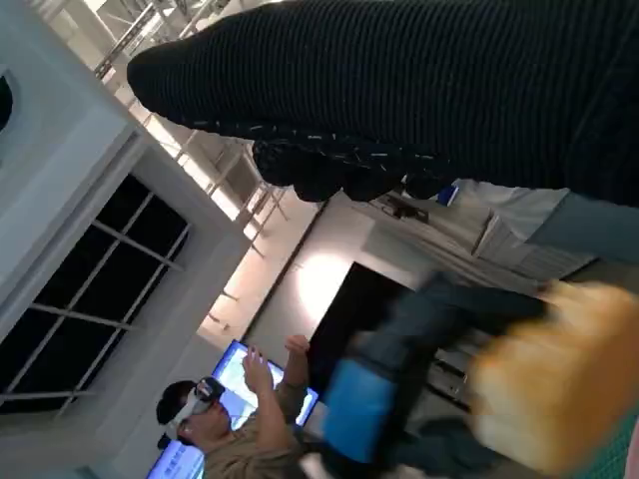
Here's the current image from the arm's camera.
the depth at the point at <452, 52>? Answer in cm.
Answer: I'd estimate 6.9 cm.
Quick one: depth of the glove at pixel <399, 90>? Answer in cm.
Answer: 7.3 cm or so.
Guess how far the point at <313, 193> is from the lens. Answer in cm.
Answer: 13.7 cm, roughly.
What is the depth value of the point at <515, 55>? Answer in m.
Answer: About 0.065 m from the camera.
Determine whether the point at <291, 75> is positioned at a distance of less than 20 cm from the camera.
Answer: Yes.
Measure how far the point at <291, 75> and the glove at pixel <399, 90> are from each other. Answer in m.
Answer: Close to 0.022 m.
